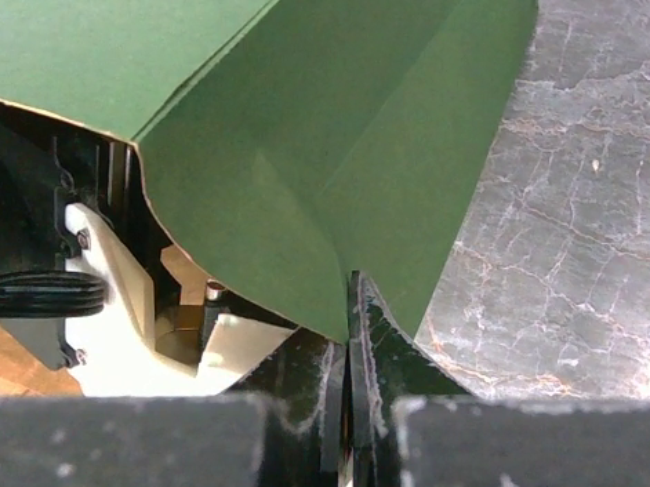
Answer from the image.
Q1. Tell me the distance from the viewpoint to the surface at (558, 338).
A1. 28.5cm

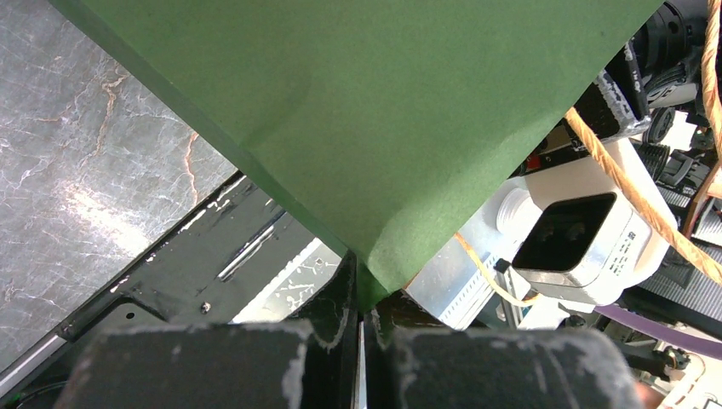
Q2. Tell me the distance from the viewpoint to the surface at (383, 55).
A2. 11.1cm

